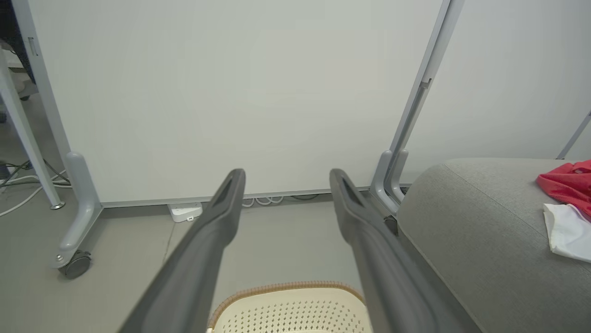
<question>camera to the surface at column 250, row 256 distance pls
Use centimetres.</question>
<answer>roughly 63.3 cm</answer>
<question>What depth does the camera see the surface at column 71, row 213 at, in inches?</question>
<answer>roughly 26.5 in</answer>
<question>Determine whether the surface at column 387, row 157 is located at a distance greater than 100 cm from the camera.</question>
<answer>no</answer>
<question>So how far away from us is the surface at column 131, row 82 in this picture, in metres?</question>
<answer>roughly 0.503 m</answer>
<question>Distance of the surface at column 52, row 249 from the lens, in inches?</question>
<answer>roughly 22.1 in</answer>
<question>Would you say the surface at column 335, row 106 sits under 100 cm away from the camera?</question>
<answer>yes</answer>
